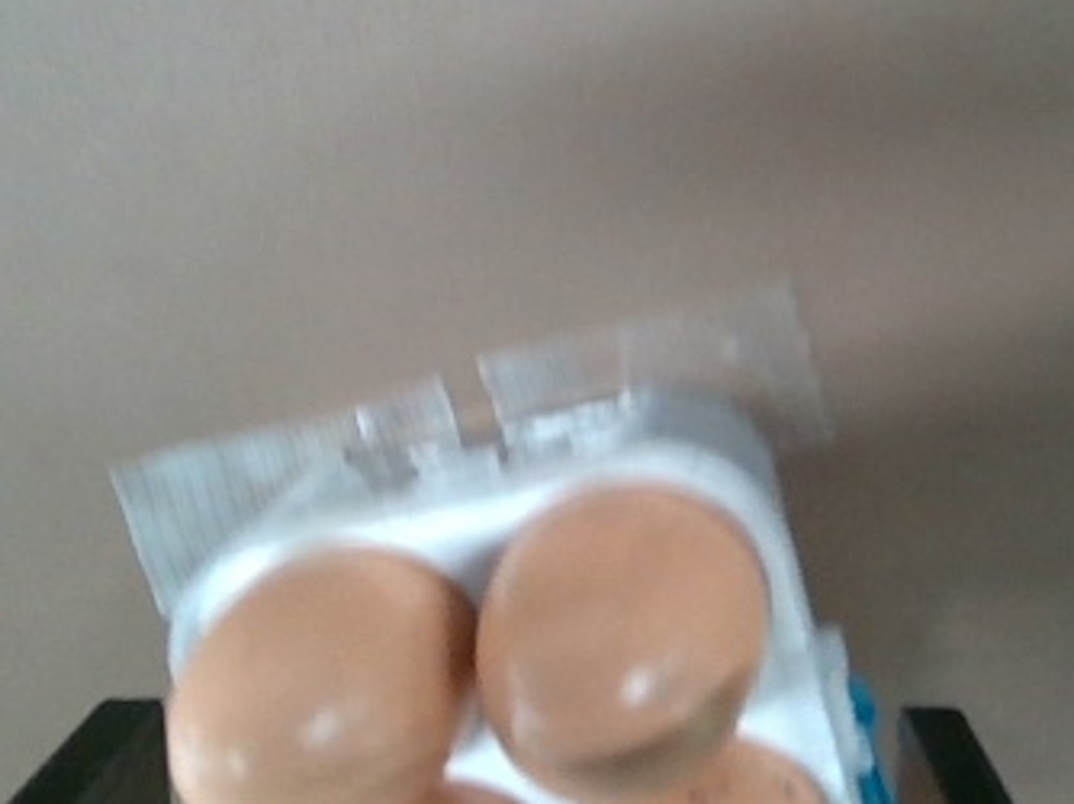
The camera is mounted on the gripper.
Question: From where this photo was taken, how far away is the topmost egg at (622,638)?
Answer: Roughly 156 mm from the viewpoint.

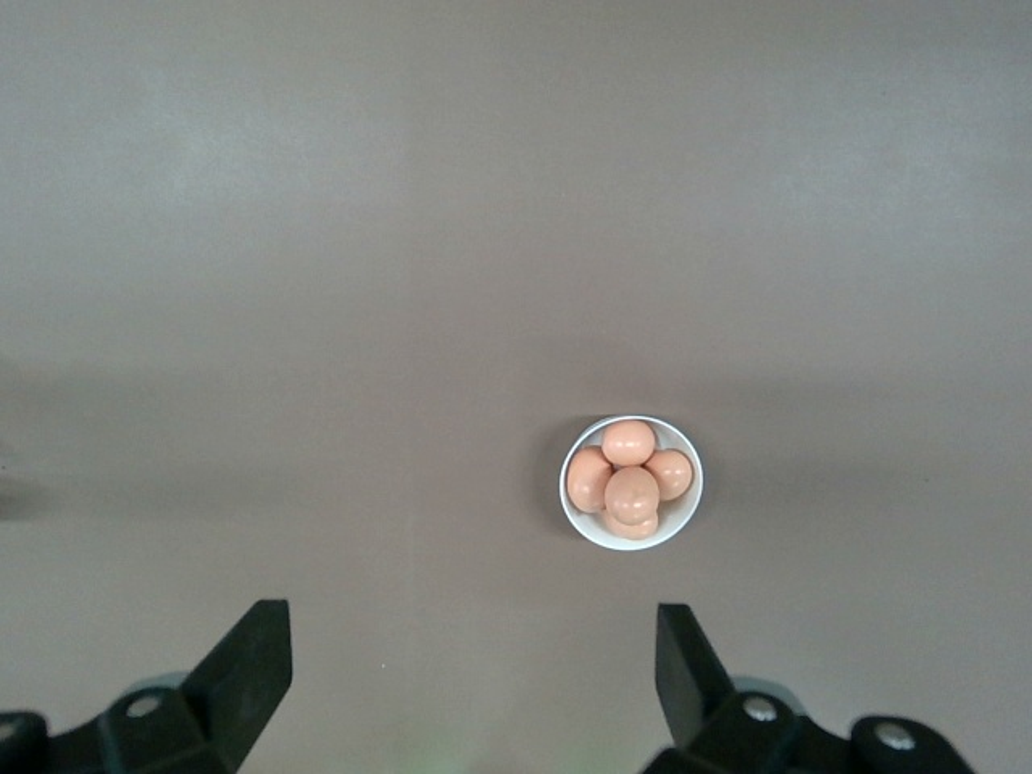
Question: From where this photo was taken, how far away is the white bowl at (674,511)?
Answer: Roughly 529 mm from the viewpoint.

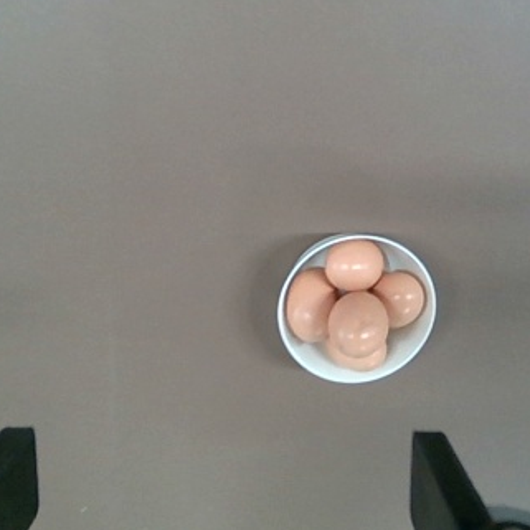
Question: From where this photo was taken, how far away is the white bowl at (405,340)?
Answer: Roughly 491 mm from the viewpoint.

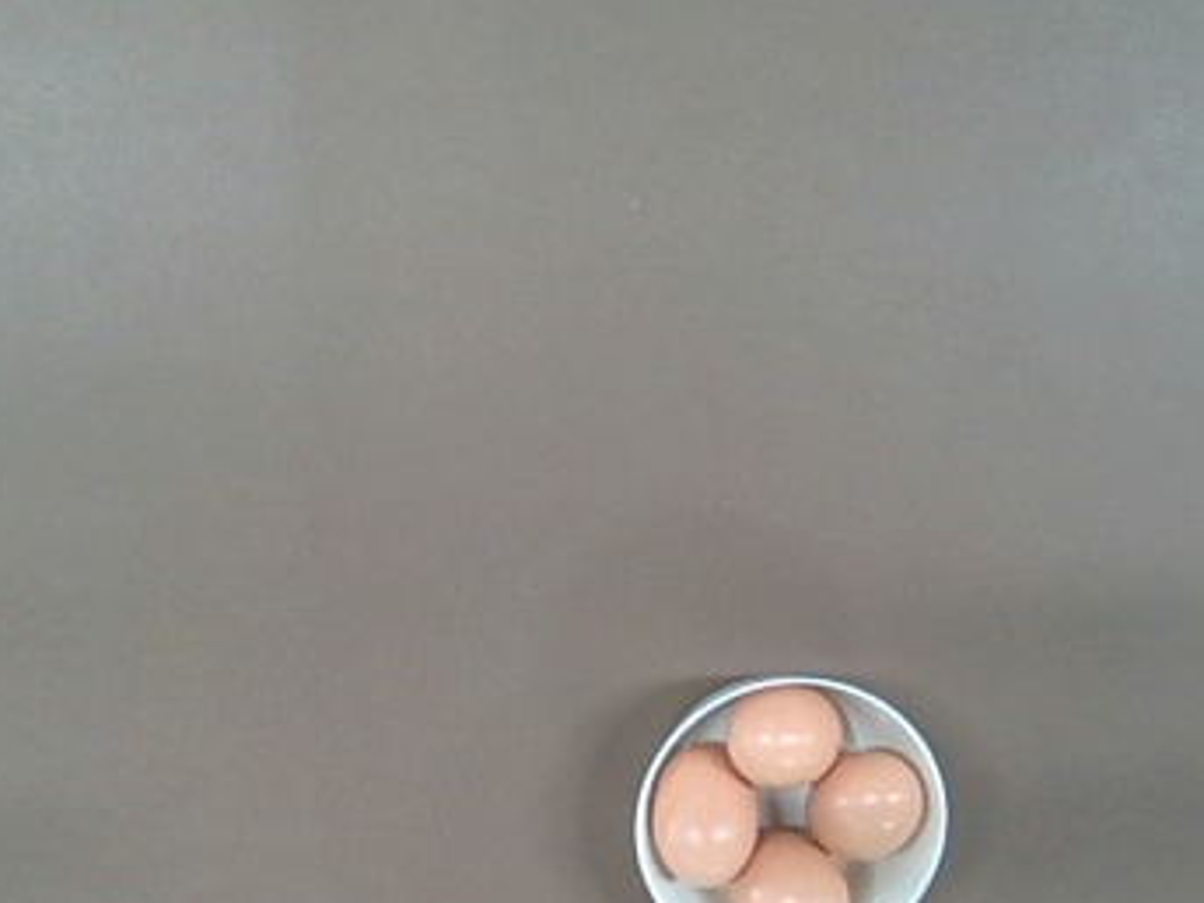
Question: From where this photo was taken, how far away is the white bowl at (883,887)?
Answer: Roughly 529 mm from the viewpoint.

